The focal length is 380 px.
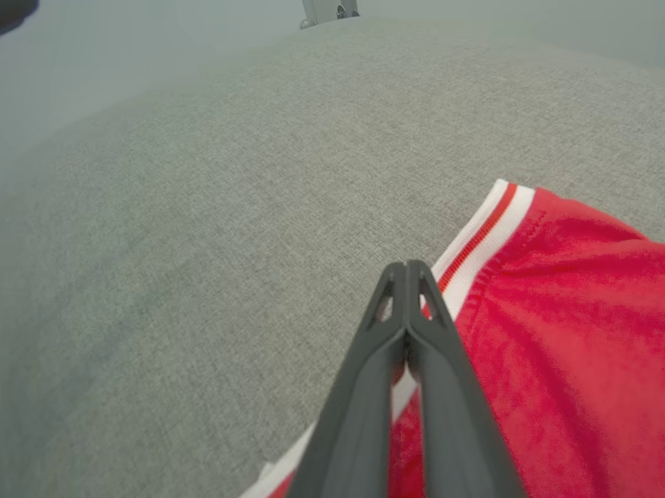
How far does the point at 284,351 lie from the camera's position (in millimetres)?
155

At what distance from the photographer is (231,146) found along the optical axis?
277 mm

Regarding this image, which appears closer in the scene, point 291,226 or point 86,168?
point 291,226

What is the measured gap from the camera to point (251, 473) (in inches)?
5.17

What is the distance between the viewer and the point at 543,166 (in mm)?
186

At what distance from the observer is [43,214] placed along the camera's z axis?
0.959 ft

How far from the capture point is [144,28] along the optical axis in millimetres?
769

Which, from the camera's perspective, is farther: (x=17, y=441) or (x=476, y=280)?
(x=17, y=441)

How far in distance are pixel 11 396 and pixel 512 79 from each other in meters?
0.355

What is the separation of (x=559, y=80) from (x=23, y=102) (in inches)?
33.93

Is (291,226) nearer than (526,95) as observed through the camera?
Yes

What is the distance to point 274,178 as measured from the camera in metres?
0.236

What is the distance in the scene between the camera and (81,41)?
0.725m

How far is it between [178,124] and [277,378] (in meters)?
0.256

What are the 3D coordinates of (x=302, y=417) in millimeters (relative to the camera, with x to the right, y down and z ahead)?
(-11, 60, 136)

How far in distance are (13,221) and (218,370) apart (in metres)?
0.242

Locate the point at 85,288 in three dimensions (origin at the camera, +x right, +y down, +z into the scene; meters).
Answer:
(-0.133, 0.022, 0.224)

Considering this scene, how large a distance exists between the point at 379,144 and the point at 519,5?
0.597 m

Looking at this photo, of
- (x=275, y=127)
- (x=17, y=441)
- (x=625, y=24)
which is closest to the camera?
(x=17, y=441)

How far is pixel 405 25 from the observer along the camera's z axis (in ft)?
1.339

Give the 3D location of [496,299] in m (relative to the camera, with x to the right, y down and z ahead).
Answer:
(0.055, 0.017, 0.121)

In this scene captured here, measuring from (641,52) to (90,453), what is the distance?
740 mm

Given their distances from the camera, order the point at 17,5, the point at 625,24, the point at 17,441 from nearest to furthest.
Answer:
the point at 17,5, the point at 17,441, the point at 625,24
